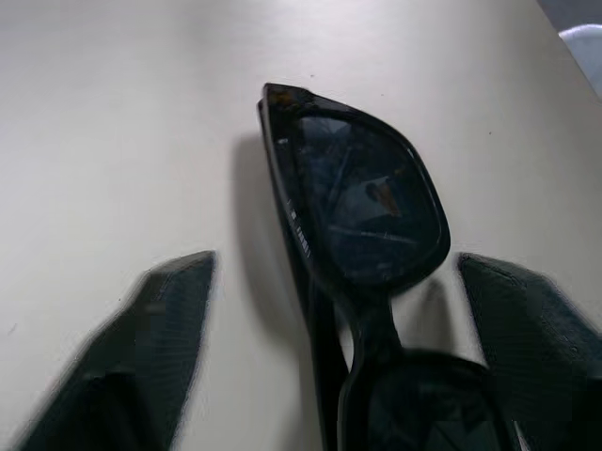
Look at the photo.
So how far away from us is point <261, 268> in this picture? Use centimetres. 11.7
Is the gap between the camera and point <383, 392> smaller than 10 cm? yes
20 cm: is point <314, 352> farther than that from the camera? no
